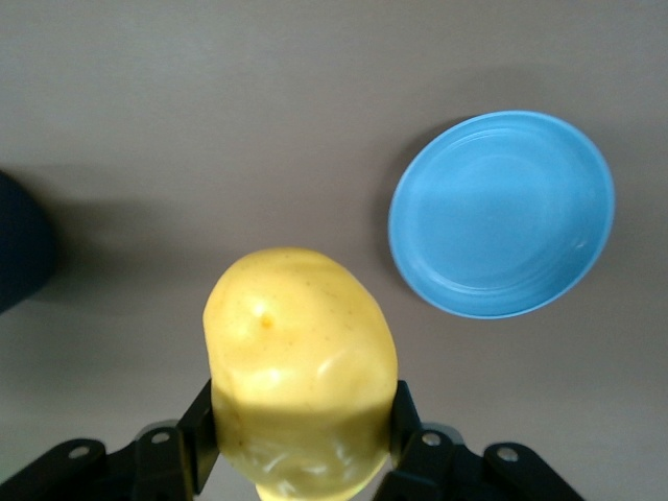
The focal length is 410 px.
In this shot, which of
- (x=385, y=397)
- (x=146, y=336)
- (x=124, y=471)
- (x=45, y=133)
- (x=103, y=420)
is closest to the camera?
(x=124, y=471)

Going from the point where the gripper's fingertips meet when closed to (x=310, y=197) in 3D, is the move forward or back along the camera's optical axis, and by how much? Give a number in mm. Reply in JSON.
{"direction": "forward", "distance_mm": 230}

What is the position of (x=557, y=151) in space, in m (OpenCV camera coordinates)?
(0.193, -0.087, 0.349)

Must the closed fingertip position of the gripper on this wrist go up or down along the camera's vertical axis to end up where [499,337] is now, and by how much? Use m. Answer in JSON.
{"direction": "down", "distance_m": 0.032}

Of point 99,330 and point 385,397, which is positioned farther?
point 99,330

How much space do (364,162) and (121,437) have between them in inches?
19.01

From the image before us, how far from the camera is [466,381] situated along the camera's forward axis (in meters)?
0.456

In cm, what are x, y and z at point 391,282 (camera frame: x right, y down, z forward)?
(5.7, 3.1, 41.9)

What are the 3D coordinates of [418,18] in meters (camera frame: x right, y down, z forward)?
(0.067, -0.194, 0.332)

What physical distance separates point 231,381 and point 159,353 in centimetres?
40.7

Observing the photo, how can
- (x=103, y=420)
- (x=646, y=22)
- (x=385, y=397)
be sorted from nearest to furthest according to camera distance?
(x=385, y=397), (x=646, y=22), (x=103, y=420)

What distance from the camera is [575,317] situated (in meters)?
0.416

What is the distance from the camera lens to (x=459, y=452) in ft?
0.368

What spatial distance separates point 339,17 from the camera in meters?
0.336

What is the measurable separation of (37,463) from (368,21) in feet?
1.166

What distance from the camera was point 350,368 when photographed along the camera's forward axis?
4.76 inches

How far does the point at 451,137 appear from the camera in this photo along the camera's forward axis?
0.348 m

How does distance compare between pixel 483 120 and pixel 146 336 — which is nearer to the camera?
pixel 483 120

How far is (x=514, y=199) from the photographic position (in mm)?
370

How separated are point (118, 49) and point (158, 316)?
0.275m

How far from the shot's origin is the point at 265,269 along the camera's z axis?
132mm

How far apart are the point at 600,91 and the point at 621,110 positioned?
2.5 centimetres

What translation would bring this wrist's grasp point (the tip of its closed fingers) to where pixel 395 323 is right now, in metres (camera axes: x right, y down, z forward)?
(0.074, 0.017, 0.272)

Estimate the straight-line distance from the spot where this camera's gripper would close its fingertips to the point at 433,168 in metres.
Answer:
0.260

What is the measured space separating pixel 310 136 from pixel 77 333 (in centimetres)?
36.6

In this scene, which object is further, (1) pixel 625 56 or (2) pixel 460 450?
(1) pixel 625 56

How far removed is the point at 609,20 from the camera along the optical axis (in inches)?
12.68
